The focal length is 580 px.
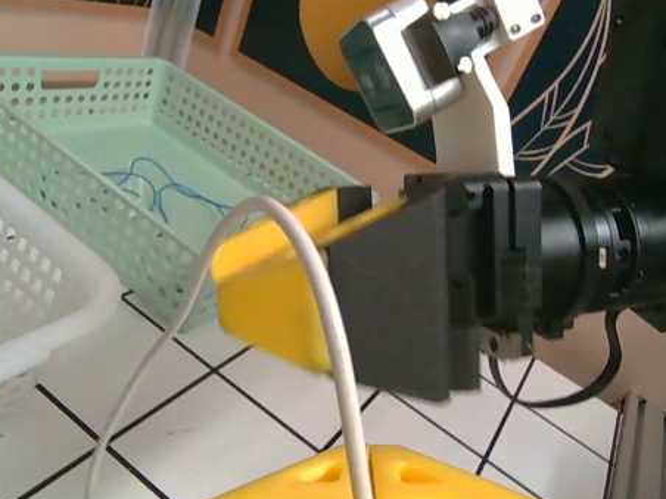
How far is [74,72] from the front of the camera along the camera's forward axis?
2.056 feet

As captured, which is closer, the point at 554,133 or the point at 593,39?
the point at 593,39

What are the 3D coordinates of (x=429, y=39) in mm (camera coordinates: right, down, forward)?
(32, -70, 194)

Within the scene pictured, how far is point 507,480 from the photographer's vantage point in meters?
0.44

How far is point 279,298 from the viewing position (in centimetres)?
15.8

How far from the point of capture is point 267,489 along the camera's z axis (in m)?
0.07

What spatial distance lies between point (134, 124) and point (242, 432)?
459 millimetres

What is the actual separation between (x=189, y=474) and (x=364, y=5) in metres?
0.54

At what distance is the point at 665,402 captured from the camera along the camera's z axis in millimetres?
610

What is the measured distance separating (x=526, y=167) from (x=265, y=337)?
1.739 ft

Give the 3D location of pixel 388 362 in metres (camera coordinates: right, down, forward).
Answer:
(0.015, 0.031, 0.158)

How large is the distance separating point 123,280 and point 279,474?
42.6cm

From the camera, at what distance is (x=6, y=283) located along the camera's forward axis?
35.2cm

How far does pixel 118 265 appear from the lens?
18.52 inches

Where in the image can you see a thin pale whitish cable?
[336, 331]

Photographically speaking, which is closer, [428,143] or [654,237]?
[654,237]

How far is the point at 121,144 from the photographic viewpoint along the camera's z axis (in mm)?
668

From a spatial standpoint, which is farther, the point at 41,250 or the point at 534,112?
the point at 534,112
